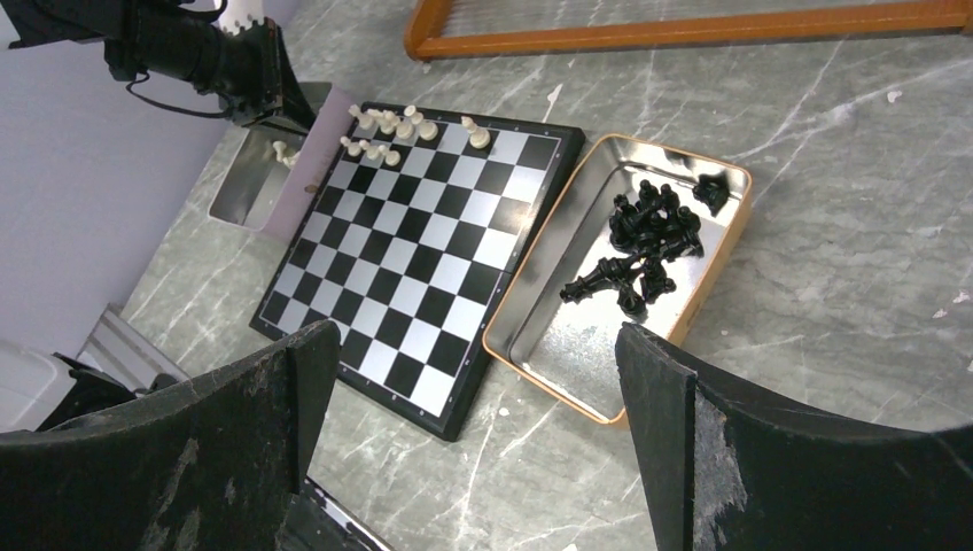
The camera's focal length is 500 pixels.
Along the approach axis only, how far from the fingertips to the orange tray at (522,350)? Measure in centimeters. Tell me briefly.

About 12.8 cm, forward only.

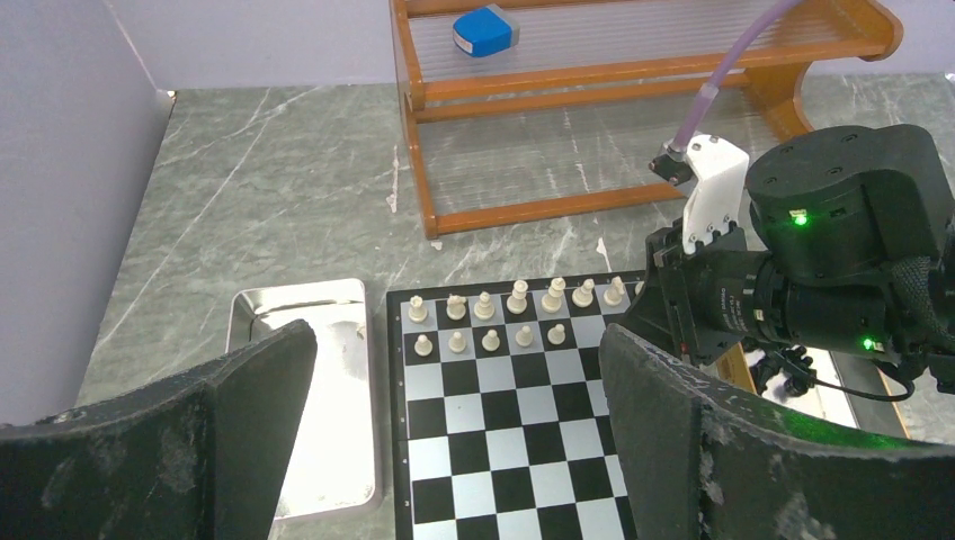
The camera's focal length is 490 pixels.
Along the approach axis only, how far from the fingertips to the metal tray at (299,290)? Measure in centimeters. Tell me briefly.

About 18.9 cm, forward only.

